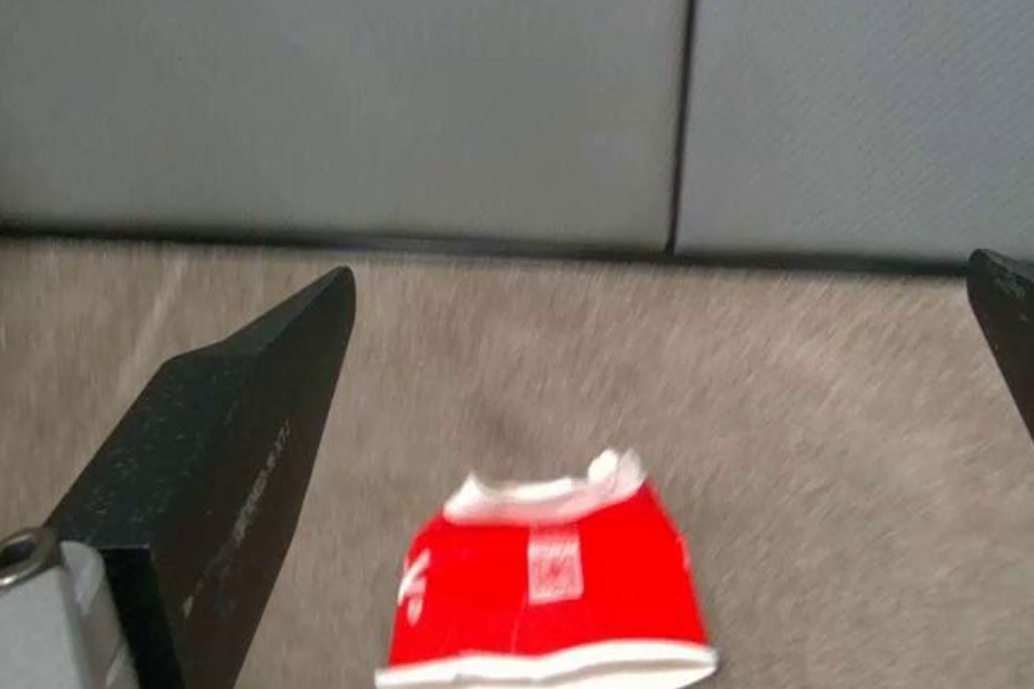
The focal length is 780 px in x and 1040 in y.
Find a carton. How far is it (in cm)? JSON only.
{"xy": [546, 603], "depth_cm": 39.8}
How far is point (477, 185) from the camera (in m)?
0.578
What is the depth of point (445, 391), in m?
0.511
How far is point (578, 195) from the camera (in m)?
0.584
